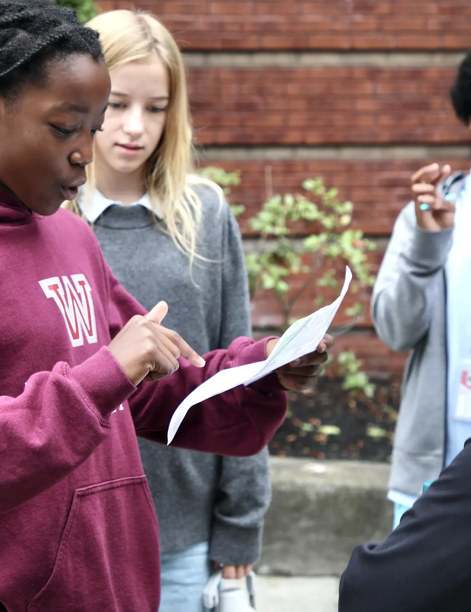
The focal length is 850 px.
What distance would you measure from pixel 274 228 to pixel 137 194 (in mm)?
2629

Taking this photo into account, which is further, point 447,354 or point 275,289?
point 275,289

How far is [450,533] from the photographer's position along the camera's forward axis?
3.72 feet

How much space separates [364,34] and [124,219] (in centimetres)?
360

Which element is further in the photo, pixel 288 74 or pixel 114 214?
pixel 288 74

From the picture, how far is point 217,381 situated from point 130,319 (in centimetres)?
18

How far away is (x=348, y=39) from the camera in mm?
5302

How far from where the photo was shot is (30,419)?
1.22 metres

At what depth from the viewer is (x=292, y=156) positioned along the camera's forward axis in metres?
5.43

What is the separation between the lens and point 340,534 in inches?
160

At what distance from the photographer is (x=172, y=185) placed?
2.24m

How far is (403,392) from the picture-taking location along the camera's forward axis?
8.61 feet

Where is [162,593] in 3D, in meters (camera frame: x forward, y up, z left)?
(2.12, -0.72, 0.18)

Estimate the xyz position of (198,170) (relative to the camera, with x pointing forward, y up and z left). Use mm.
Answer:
(4753, 752, 204)

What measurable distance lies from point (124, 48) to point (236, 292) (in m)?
0.67

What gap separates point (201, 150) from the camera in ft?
17.8

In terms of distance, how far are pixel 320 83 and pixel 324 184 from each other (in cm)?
62

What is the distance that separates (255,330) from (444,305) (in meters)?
3.00

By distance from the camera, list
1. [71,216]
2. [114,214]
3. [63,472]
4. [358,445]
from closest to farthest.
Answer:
1. [63,472]
2. [71,216]
3. [114,214]
4. [358,445]

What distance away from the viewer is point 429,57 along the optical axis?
17.7 feet

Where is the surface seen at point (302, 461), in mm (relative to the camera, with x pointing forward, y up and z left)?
(4278, -783, -334)

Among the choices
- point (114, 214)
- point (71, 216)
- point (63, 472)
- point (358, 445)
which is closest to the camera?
point (63, 472)

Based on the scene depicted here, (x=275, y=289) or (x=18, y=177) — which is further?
(x=275, y=289)
